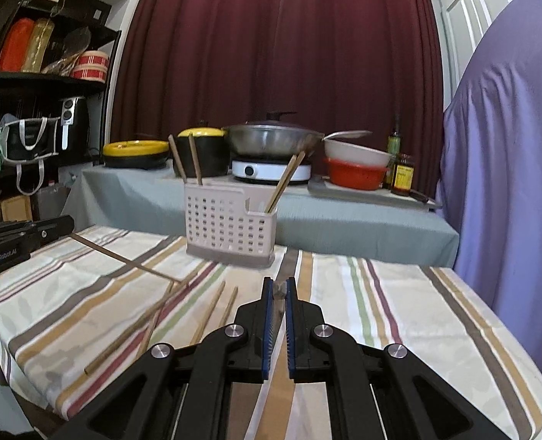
In camera coordinates, the loose chopsticks at (x=210, y=309) have a depth of 30.6 cm.
The distance from the camera to point (x=197, y=85) is 105.7 cm.
The distance between the camera and point (x=301, y=263) comes out to 47.3 cm.
Point (x=280, y=271) has a depth from the camera of 43.7 cm.
When point (x=222, y=207) and point (x=418, y=57) are compared by distance to the camera, the closer is point (x=222, y=207).
From point (x=197, y=85) to the loose chopsticks at (x=210, y=309) it is 116.1 cm.
